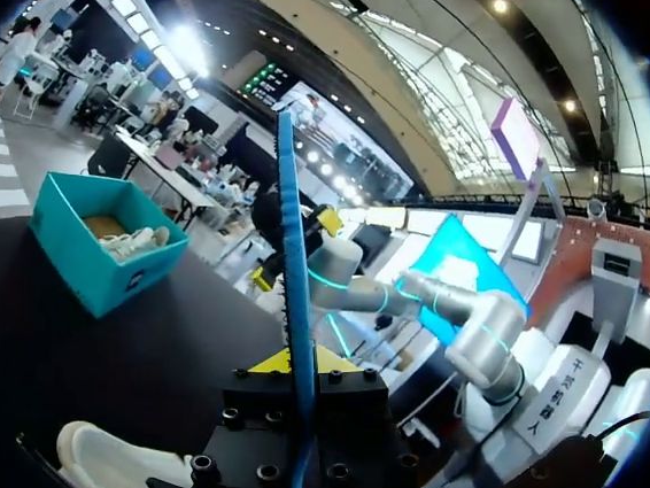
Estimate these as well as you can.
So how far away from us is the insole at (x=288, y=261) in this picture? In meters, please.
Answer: 0.08 m
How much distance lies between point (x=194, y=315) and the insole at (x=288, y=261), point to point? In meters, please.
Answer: 0.64 m
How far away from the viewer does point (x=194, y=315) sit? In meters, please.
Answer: 0.58 m
